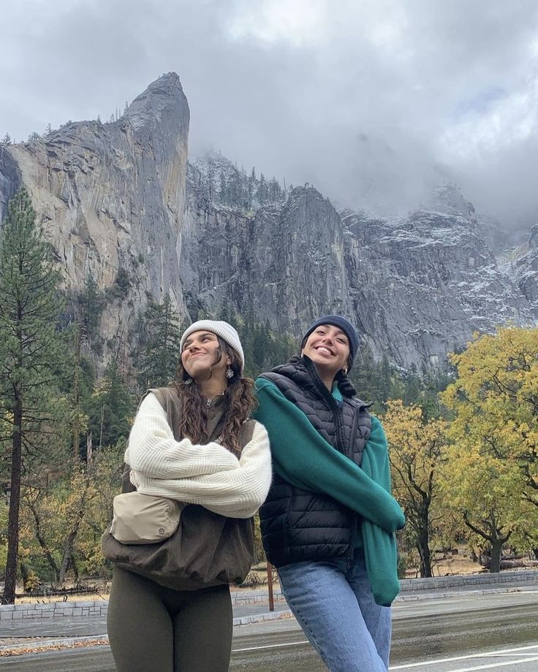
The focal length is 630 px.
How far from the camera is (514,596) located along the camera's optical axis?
16656mm

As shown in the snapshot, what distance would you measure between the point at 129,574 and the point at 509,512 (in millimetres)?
20261

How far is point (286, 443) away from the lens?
2.60 m

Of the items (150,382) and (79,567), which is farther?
(150,382)

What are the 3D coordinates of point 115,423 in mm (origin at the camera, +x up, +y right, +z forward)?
(-6882, -12122, 49688)

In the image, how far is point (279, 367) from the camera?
2859 millimetres

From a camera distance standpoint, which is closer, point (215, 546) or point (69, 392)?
point (215, 546)

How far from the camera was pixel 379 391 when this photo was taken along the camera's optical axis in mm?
79500

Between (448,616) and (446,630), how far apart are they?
2.83 meters

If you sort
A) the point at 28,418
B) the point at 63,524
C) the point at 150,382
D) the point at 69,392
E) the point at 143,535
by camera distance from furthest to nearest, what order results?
the point at 150,382 → the point at 69,392 → the point at 63,524 → the point at 28,418 → the point at 143,535

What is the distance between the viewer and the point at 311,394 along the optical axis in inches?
112

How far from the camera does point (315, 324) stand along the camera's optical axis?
3160 mm

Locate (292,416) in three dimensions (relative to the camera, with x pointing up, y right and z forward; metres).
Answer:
(-0.34, 0.10, 2.64)

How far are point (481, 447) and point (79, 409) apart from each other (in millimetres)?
23884

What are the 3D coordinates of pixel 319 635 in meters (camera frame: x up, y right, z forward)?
(-1.15, 0.19, 2.43)

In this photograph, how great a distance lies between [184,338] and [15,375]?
61.1 feet

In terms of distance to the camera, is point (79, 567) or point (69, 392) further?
point (69, 392)

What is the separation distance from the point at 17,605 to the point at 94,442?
33.3 meters

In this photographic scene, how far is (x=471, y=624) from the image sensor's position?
29.6ft

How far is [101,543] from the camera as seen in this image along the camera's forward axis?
7.78 ft

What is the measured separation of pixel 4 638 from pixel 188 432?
11947 millimetres

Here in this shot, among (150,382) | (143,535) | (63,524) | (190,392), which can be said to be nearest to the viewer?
(143,535)

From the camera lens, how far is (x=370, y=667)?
7.66ft
